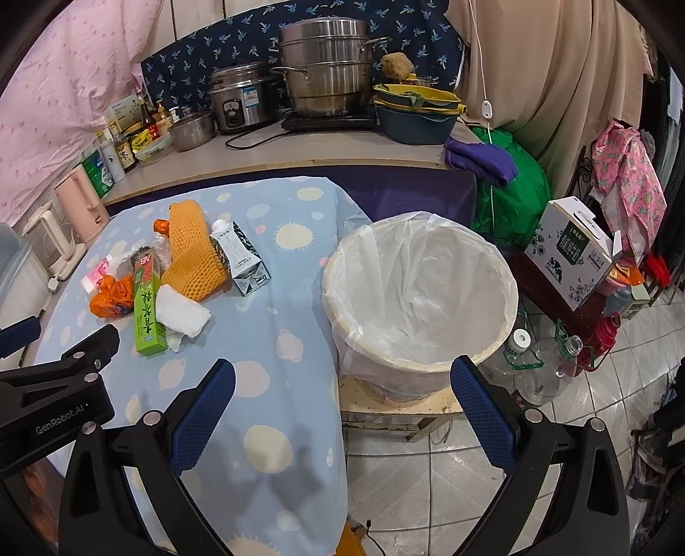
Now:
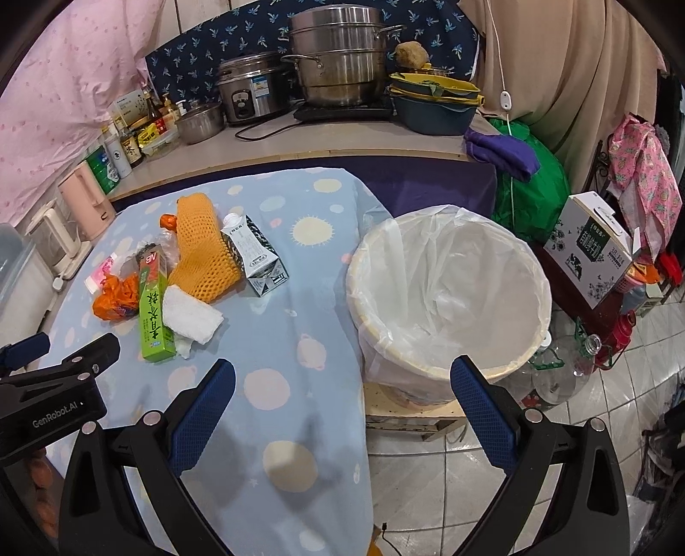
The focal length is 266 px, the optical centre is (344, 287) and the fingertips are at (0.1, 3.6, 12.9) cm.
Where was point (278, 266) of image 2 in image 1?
[261, 268]
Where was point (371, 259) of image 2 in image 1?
[346, 263]
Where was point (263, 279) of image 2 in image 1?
[247, 279]
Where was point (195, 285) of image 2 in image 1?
[185, 285]
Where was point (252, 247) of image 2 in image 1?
[238, 251]
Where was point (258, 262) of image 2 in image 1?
[243, 264]
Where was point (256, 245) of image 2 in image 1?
[242, 249]
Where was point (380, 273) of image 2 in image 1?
[356, 276]
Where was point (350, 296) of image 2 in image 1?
[324, 295]
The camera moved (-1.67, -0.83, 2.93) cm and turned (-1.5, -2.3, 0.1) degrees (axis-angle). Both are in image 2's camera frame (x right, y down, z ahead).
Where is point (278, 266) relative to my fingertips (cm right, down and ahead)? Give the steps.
In image 1: (261, 268)
Lens distortion: small
Corrected for the turn = (261, 268) rotated by (1.5, 2.3, -0.1) degrees = (272, 261)
Disparity in x = 272 - 278 = -6 px, too small to triangulate
Depth ≈ 31.3 cm
Right of the camera ≈ -7.9 cm
Down from the camera ≈ -2.6 cm
Offset = (right, down, depth) - fingertips = (-7.9, -2.6, 31.3) - (0.1, 3.6, 12.9) = (-8.0, -6.2, 18.4) cm
Would the fingertips close on that exact spot? no
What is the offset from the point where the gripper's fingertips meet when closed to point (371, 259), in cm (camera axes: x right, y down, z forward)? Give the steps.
In image 1: (346, 263)
Lens distortion: small
Corrected for the turn = (346, 263) rotated by (1.5, 2.3, -0.1) degrees = (357, 256)
Disparity in x = 357 - 371 = -14 px
Pixels from centre = 357 - 344 = 13 px
Depth = (focal length × move right - pixels from centre × move ahead) / disparity = (266 × (-1.67) - 13 × 2.93) / (-14) = (-444.22 - 38.09) / (-14) = -482.31 / (-14) = 34.5 cm
Right of the camera = (x - centre x) × depth / focal length = (371 - 344) × 34.5 / 266 = 3.5 cm
Down from the camera = (y - centre y) × depth / focal length = (259 - 287) × 34.5 / 266 = -3.6 cm
Offset = (right, down, depth) - fingertips = (3.5, -3.6, 34.5) - (0.1, 3.6, 12.9) = (3.4, -7.2, 21.6) cm
Would the fingertips close on that exact spot? no
